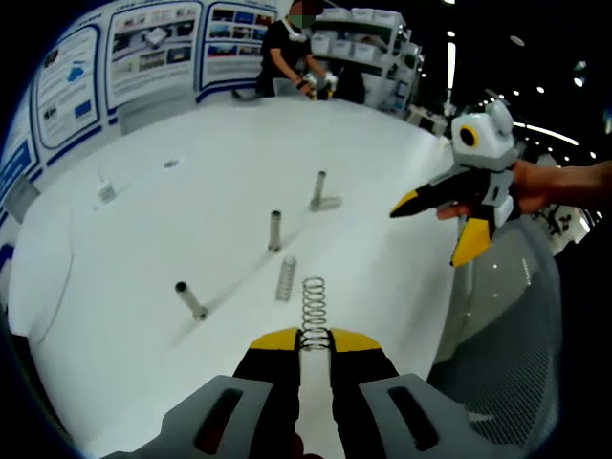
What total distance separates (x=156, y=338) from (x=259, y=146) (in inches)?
18.40

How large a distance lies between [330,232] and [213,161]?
1.017 feet

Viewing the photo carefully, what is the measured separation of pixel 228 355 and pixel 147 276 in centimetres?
14.2

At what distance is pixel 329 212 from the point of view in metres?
0.324

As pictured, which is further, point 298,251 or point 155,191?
point 155,191

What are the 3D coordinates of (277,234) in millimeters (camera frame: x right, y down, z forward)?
(-36, 1, 233)

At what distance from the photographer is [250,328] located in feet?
0.592

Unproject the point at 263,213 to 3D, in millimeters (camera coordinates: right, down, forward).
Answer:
(-69, -30, 299)

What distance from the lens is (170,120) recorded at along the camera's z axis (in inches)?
25.89

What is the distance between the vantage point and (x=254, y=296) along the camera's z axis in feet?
0.676

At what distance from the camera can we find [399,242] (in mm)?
301

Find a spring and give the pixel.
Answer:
(313, 304)

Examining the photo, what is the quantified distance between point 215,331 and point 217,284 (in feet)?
0.182

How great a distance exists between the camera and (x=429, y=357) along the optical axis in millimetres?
174

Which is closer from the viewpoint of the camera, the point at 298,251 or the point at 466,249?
the point at 466,249

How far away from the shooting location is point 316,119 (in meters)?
0.772

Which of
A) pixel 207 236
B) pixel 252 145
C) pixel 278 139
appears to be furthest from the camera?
pixel 278 139

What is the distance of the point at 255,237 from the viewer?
0.264 m
